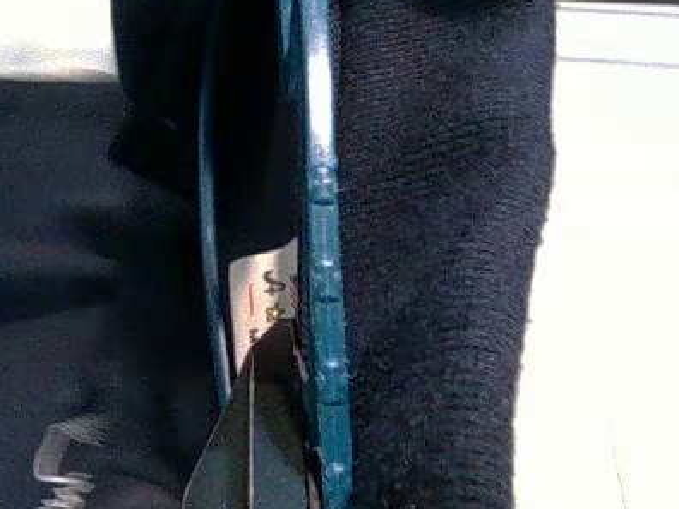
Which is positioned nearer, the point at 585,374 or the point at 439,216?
the point at 439,216

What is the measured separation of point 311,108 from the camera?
0.273 ft

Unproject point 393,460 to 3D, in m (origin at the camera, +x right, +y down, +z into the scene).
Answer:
(0.005, 0.019, 0.066)

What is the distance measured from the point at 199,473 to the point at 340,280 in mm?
27

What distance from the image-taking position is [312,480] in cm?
7.1

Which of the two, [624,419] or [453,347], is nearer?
[453,347]

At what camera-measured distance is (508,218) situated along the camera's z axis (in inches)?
3.19

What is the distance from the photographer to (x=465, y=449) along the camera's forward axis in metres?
0.064

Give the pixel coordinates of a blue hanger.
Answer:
(312, 185)

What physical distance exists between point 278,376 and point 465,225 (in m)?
0.028

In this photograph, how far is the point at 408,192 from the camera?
3.37 inches

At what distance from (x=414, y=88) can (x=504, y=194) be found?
0.86 inches

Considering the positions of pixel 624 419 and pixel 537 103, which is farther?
pixel 624 419

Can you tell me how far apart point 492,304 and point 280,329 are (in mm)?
34

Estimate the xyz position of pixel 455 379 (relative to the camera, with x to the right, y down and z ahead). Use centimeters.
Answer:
(1.1, 1.2, 6.8)

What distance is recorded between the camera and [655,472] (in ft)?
2.615

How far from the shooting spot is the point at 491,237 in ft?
0.258

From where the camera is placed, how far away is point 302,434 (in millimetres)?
75
